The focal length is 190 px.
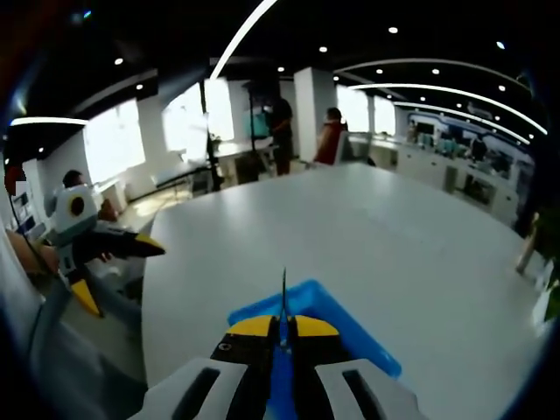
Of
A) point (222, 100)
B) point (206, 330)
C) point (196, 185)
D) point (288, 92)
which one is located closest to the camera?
point (206, 330)

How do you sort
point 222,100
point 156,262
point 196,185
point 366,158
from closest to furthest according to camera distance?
1. point 156,262
2. point 366,158
3. point 196,185
4. point 222,100

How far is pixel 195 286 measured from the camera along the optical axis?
11.80 inches

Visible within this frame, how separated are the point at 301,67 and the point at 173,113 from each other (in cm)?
280.2

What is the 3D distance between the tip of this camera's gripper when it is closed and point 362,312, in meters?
0.172

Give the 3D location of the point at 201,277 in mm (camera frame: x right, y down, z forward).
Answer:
(-153, 102, 321)

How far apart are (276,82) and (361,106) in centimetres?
400.2

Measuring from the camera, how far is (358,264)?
0.325 m

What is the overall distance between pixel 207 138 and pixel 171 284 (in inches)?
26.35

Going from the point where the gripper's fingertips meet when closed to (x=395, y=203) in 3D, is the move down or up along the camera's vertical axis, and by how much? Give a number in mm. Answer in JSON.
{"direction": "up", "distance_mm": 133}

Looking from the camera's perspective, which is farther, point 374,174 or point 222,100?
point 222,100

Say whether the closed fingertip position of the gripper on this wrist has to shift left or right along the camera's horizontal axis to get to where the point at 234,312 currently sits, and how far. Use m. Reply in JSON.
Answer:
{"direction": "left", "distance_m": 0.058}

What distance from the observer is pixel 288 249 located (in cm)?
38.3

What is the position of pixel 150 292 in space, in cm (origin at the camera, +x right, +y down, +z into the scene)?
(-25.9, 13.4, 27.9)

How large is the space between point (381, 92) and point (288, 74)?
3.033 metres

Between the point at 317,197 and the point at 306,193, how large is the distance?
0.052 metres

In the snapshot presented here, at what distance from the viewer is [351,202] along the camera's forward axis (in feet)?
1.857

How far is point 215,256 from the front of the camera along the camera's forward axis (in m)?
0.375

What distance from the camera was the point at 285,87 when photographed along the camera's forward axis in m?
3.561

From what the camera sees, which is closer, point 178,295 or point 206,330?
point 206,330

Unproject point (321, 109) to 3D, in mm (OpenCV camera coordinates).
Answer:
(780, -2268, 3122)

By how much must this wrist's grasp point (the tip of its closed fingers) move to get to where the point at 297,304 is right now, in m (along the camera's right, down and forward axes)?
(0.016, 0.047, 0.110)

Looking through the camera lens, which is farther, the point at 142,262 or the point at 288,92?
the point at 288,92

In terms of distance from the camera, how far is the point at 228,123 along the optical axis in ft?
11.503

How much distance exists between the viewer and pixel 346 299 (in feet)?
0.855

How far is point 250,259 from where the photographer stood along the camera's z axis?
1.191ft

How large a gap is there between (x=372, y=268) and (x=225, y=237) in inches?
13.22
